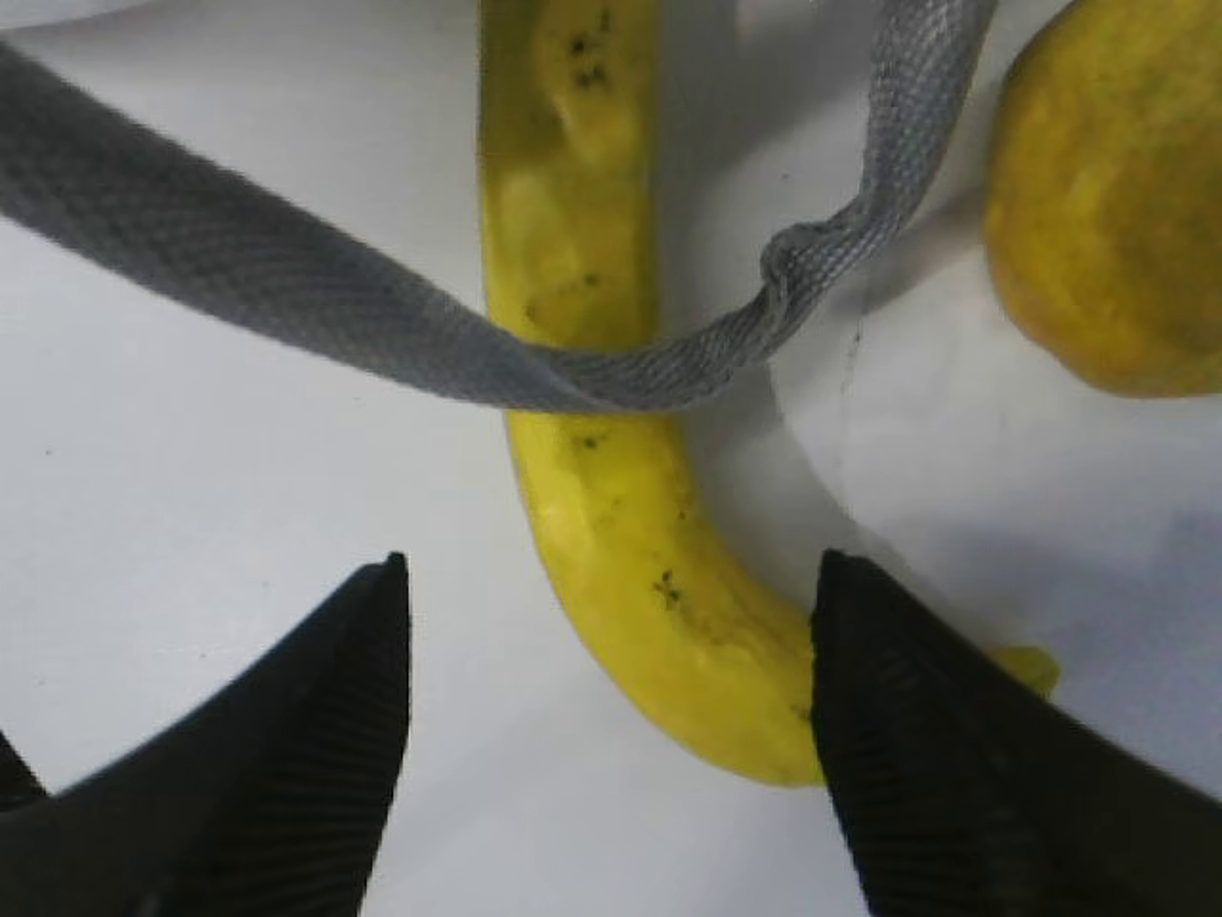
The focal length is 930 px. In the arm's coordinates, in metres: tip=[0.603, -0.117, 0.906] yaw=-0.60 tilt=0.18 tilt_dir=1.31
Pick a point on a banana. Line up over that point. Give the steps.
Banana: at (611, 488)
Where the gripper would land: (617, 492)
Offset right in the image ≈ -0.001 m
Offset up in the image ≈ 0.001 m
Image right, in the arm's axes = (cos(yaw), sin(yaw)) = (cos(-0.60), sin(-0.60)) = (0.825, -0.565)
Image up, in the arm's axes = (-sin(yaw), cos(yaw)) = (0.565, 0.825)
Move = offset right * image right + offset up * image up = -0.001 * (0.825, -0.565) + 0.001 * (0.565, 0.825) = (0.000, 0.001) m
Goal = tip + move = (0.603, -0.117) + (0.000, 0.001) = (0.603, -0.116) m
Length of the move = sqrt(0.000^2 + 0.001^2) = 0.001 m
Lined up before moving (within 0.02 m)? 0.001 < 0.02, so yes
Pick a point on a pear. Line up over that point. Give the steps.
Pear: at (1117, 213)
Where the gripper would land: (617, 492)
Offset right in the image ≈ 0.078 m
Offset up in the image ≈ 0.050 m
Image right, in the arm's axes = (cos(yaw), sin(yaw)) = (cos(-0.60), sin(-0.60)) = (0.825, -0.565)
Image up, in the arm's axes = (-sin(yaw), cos(yaw)) = (0.565, 0.825)
Move = offset right * image right + offset up * image up = 0.078 * (0.825, -0.565) + 0.050 * (0.565, 0.825) = (0.093, -0.003) m
Goal = tip + move = (0.603, -0.117) + (0.093, -0.003) = (0.696, -0.120) m
Length of the move = sqrt(0.093^2 + (-0.003)^2) = 0.093 m
Lined up before moving (within 0.02 m)? 0.093 >= 0.02, so no
